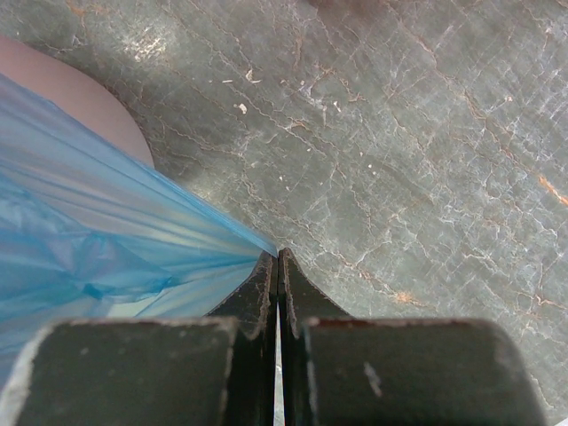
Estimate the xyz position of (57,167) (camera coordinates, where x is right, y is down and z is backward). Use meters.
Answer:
(-0.167, -0.035, -0.255)

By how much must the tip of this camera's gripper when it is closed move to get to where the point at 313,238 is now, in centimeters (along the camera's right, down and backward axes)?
(3.0, 0.4, -16.4)

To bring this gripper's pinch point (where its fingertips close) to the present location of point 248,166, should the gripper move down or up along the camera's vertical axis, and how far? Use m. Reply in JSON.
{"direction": "up", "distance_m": 0.057}

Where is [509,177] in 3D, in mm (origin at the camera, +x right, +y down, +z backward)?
(209, -34, -316)

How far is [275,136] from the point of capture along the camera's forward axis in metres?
0.29

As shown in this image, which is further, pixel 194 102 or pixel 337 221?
pixel 337 221

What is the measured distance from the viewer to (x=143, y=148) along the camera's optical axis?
276 millimetres

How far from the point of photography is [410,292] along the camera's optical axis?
1.112 ft

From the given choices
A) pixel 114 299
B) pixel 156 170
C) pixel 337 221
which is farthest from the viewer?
pixel 337 221

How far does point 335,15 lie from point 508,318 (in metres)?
0.34

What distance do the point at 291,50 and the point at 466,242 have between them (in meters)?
0.24

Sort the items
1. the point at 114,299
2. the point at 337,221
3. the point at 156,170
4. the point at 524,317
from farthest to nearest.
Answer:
1. the point at 524,317
2. the point at 337,221
3. the point at 156,170
4. the point at 114,299

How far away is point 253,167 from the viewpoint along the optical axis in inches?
11.46

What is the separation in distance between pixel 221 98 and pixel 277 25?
0.07 meters

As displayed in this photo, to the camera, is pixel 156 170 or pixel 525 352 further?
pixel 525 352

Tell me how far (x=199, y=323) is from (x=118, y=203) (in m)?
0.26

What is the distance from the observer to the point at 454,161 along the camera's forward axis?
1.007 feet

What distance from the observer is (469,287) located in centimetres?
34.4

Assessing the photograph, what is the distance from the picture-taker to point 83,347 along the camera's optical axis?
0.03 meters

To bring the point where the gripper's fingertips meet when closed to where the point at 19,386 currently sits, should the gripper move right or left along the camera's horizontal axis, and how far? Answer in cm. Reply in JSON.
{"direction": "left", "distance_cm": 2.1}

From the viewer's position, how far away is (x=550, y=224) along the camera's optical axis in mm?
334

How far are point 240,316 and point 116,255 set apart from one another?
21.0 cm

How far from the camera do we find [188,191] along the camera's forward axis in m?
0.29

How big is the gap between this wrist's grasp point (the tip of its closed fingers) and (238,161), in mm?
156

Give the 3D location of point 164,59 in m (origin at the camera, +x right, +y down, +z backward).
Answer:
(-0.090, -0.117, -0.262)

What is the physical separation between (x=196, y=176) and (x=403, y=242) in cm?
19.6

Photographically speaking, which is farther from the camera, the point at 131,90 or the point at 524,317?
the point at 524,317
